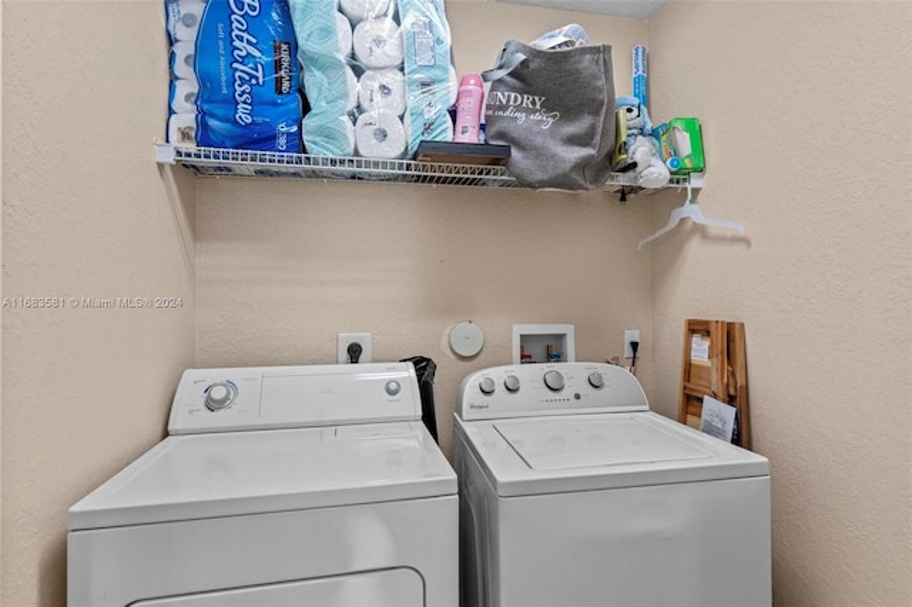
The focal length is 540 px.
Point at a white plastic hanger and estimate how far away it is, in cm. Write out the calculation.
Pixel: (694, 217)
Edge pixels: (640, 241), (743, 225)
Span in the image = √((743 - 640)² + (241 - 225)²) = 104 px
Actual span ≈ 30.3 cm
Depth = focal length × actual span / span in the image = 540 × 30.3 / 104 = 157.3 cm
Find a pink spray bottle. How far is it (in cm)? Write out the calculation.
Pixel: (469, 109)
Edge pixels: (465, 143), (472, 74)
Span in the image = √((472 - 465)² + (143 - 74)²) = 69 px
Actual span ≈ 18.9 cm
Depth = focal length × actual span / span in the image = 540 × 18.9 / 69 = 147.9 cm
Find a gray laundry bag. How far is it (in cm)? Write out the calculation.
Pixel: (553, 114)
Edge pixels: (527, 44), (574, 188)
Span in the image = √((574 - 527)² + (188 - 44)²) = 151 px
Actual span ≈ 41.3 cm
Depth = focal length × actual span / span in the image = 540 × 41.3 / 151 = 147.7 cm
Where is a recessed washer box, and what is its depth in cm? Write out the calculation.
Pixel: (543, 344)
Edge pixels: (513, 344), (574, 344)
Span in the image = 574 - 513 = 61 px
Actual span ≈ 20.3 cm
Depth = focal length × actual span / span in the image = 540 × 20.3 / 61 = 179.7 cm
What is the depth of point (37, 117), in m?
0.943
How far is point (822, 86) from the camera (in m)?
1.209
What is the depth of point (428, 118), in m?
1.452
